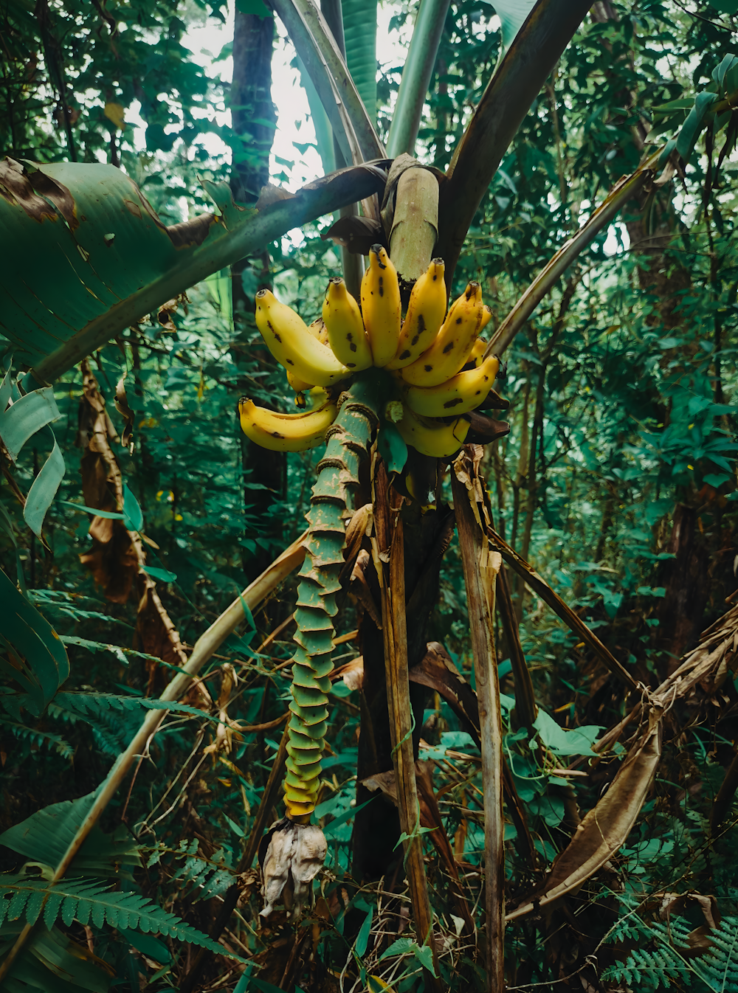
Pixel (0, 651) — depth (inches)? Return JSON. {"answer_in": 21.9}
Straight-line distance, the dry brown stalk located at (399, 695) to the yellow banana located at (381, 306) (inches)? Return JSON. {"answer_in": 15.0}
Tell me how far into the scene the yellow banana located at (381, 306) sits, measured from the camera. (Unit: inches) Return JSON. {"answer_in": 23.2}
